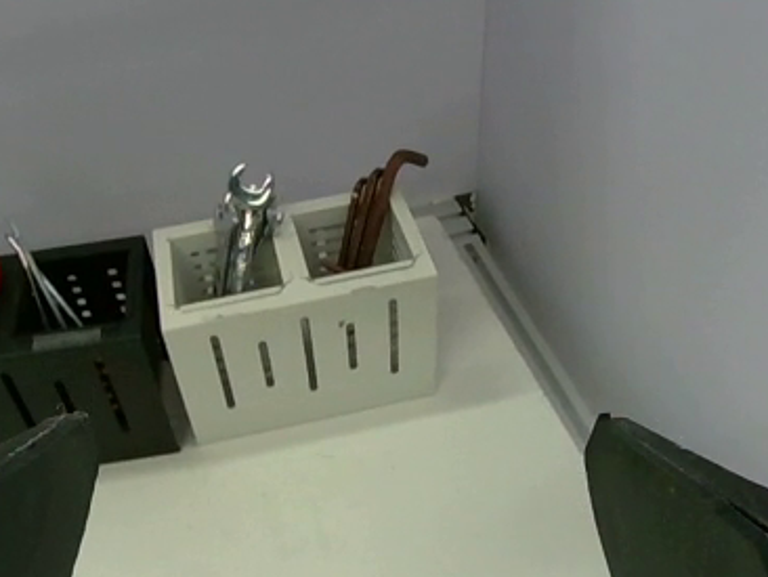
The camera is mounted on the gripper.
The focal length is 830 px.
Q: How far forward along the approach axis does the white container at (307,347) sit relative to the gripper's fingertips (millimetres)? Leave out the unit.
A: 286
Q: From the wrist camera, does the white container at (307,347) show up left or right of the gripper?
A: left
